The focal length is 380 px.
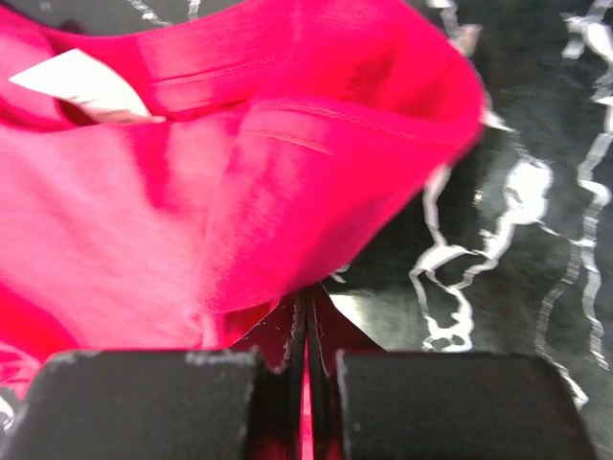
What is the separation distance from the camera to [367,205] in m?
0.113

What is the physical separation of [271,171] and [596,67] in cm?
9.2

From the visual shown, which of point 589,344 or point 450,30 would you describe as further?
point 589,344

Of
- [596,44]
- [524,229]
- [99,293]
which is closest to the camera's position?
[596,44]

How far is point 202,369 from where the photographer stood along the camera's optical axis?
0.109 ft

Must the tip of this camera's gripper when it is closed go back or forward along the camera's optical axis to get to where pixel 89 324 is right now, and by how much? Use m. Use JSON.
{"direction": "forward", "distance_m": 0.019}

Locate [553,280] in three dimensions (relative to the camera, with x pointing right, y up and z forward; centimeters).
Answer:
(8.0, -1.5, 12.3)

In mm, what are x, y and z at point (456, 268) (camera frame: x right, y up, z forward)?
(51, -12, 131)

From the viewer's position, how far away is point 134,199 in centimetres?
13.5

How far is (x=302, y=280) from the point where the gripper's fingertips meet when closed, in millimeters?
29

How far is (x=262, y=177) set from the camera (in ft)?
0.361

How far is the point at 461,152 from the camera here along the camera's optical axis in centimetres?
11.6

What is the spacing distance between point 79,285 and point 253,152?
0.106 m

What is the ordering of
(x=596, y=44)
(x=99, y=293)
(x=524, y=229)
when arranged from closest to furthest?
(x=596, y=44)
(x=524, y=229)
(x=99, y=293)

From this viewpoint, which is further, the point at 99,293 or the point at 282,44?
the point at 99,293

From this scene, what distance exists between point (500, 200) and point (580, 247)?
29 mm

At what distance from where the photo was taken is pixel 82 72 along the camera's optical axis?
0.125 meters

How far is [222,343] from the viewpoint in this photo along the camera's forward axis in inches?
5.52

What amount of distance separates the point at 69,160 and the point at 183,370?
13.1cm

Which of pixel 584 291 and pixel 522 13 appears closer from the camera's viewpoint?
pixel 522 13

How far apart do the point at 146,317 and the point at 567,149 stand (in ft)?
0.544

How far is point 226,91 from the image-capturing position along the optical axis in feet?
0.411

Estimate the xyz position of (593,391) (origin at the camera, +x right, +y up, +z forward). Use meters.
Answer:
(0.102, -0.057, 0.134)

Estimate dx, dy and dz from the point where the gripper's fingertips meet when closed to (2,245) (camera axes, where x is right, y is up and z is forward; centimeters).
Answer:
(-12.6, 1.5, 0.5)

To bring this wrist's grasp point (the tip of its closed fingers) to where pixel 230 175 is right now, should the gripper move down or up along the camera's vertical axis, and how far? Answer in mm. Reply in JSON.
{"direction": "up", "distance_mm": 37}

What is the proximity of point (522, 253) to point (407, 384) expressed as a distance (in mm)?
110

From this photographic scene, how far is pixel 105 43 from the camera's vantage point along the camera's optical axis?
127 mm
